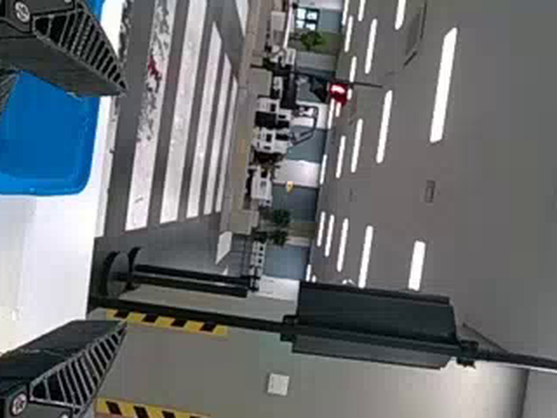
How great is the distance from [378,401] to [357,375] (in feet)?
0.651

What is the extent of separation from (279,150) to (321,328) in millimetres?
7399

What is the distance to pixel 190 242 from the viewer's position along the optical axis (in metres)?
4.277

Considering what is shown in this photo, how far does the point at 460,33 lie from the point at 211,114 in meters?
2.829

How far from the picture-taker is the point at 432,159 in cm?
422.8

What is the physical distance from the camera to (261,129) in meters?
8.574

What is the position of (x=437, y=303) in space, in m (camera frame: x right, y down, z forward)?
(0.709, 0.424, 1.699)

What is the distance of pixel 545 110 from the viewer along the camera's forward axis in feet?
8.144

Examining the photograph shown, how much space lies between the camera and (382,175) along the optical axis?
6171 millimetres

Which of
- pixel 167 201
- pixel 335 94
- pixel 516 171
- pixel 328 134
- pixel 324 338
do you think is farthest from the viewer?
pixel 328 134

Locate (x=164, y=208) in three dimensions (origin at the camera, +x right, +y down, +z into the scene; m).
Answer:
(-0.965, -0.008, 3.155)

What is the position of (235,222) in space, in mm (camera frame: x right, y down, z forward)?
(-756, 229, 6624)

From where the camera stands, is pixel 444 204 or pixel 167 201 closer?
pixel 167 201

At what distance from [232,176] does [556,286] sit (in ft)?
16.765

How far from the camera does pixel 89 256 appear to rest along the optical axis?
531mm

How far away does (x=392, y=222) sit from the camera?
5313 mm

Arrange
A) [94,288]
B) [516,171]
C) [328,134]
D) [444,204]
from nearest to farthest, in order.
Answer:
1. [94,288]
2. [516,171]
3. [444,204]
4. [328,134]

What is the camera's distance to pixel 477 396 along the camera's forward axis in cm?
226.4

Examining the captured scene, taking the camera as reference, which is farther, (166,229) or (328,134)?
(328,134)

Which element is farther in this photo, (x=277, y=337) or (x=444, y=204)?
(x=444, y=204)

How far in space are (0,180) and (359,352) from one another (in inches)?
63.89

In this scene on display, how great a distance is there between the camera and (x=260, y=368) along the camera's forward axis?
7.482 ft

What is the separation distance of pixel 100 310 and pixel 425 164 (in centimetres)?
369.9
